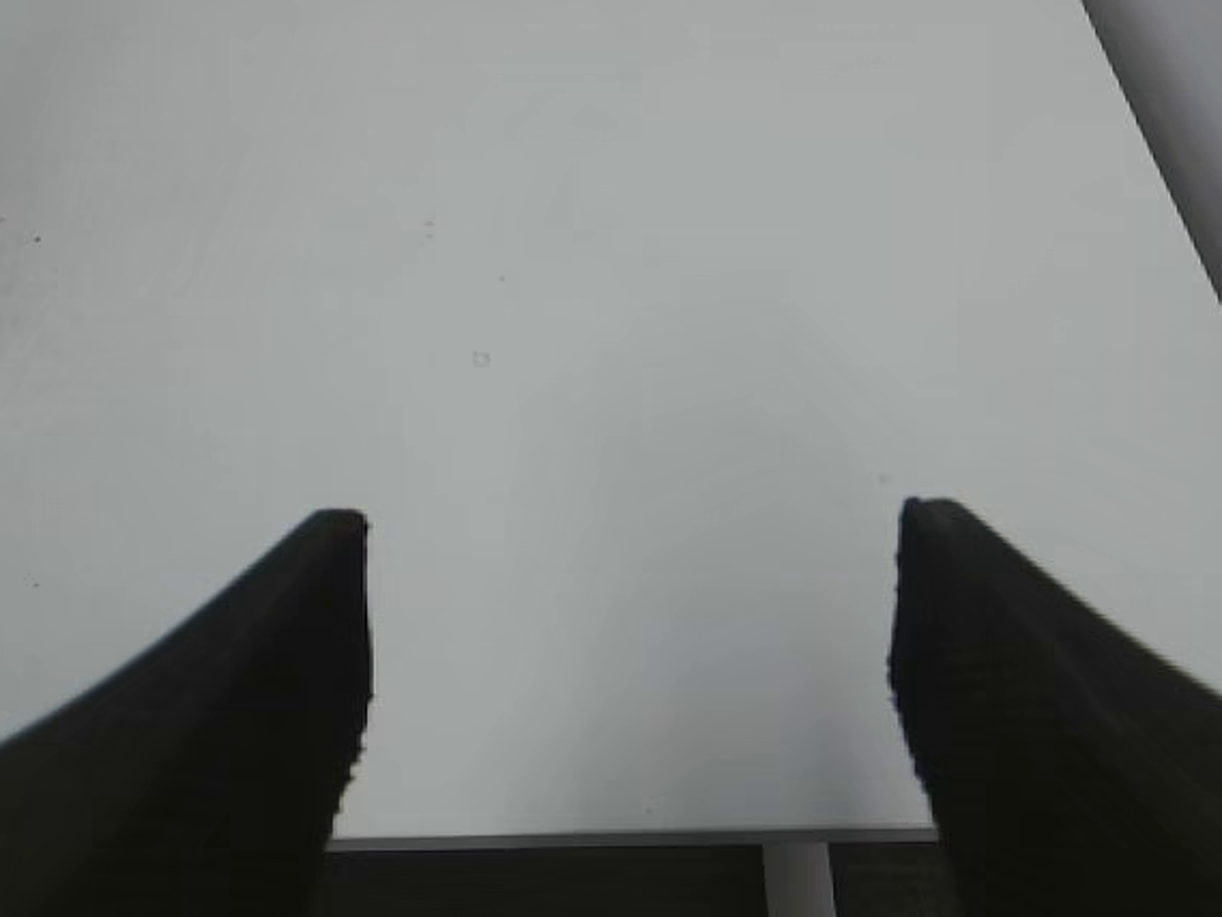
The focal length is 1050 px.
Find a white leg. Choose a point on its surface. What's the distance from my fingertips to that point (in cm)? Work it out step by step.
Where the fingertips would meet: pixel (636, 585), depth ~ 12.1 cm
White leg: pixel (797, 881), depth ~ 35.8 cm
Ahead = object depth - fingertip depth = 35.8 - 12.1 = 23.7 cm
Right of the fingertips ~ 5.2 cm
Down from the fingertips ~ 14.9 cm
Total distance = sqrt(ahead**2 + right**2 + down**2) = sqrt(23.7**2 + 5.2**2 + 14.9**2) = 28.5 cm
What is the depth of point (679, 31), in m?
0.598
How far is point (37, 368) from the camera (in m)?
0.451
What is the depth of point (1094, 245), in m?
0.495
